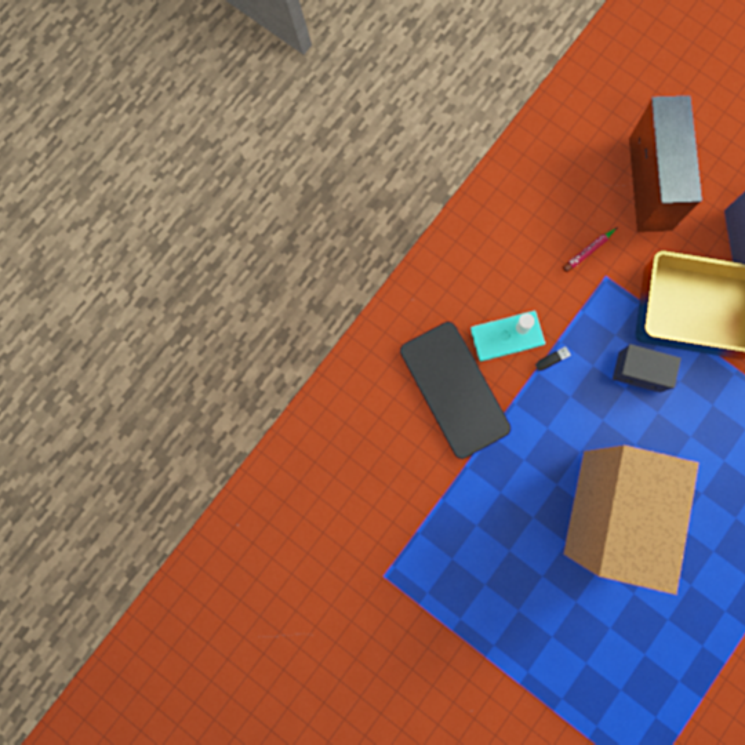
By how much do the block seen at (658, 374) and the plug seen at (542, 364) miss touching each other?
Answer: approx. 0.06 m
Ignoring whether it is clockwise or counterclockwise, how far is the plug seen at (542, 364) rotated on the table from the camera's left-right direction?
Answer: approx. 28°
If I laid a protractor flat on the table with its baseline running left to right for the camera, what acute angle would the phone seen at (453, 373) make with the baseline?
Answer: approx. 63°
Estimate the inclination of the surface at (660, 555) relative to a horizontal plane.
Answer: approx. 0°
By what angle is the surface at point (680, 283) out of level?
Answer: approx. 0°
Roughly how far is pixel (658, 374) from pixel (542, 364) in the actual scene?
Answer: approx. 0.13 m
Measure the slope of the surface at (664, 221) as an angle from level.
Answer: approx. 90°
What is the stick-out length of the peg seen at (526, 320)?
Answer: approx. 0.04 m
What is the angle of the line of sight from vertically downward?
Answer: approx. 10°
